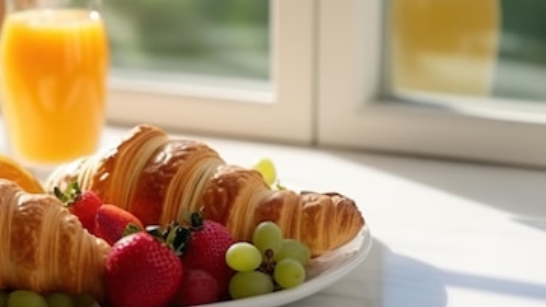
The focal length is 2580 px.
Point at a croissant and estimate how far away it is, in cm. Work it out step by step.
Location: (206, 188)
Edge pixels: (55, 170), (363, 224)
Span in pixels = sqrt((363 - 55)^2 + (224 - 170)^2) = 313 px
Real span: about 15.1 cm
Distance = focal length * real span / span in pixels = 2580 * 15.1 / 313 = 124.5 cm
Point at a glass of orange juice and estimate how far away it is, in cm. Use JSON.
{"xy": [53, 55], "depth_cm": 153.1}
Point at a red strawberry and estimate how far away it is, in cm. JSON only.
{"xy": [141, 274], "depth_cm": 116.4}
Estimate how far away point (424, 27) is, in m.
1.601
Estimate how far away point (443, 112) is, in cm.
156.7
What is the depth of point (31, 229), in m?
1.168
